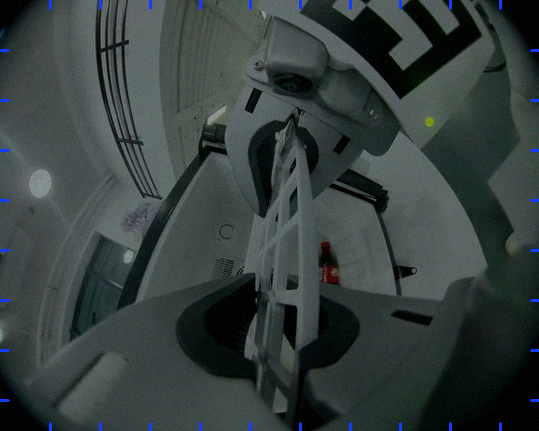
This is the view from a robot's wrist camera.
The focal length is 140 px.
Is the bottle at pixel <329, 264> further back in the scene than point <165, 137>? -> nope
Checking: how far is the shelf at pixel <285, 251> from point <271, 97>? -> 10.5 cm
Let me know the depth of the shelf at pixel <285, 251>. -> 9.7 cm
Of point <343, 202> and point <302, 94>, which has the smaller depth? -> point <302, 94>
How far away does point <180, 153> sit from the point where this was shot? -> 208.4 cm
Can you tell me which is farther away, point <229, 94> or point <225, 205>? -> point <229, 94>
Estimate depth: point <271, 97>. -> 6.9 cm
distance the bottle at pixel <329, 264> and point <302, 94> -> 40.5 cm
